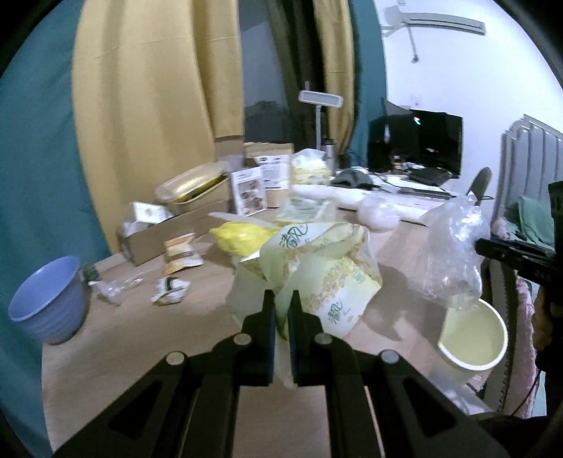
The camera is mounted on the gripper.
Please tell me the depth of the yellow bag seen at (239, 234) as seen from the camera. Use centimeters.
Close to 33.0 centimeters.
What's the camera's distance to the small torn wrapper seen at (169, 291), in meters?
It's about 0.269 meters away.
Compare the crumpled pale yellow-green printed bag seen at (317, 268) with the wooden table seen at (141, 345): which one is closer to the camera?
Should be the crumpled pale yellow-green printed bag.
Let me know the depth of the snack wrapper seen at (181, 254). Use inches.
About 13.8 inches.
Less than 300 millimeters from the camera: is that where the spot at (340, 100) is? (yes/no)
No
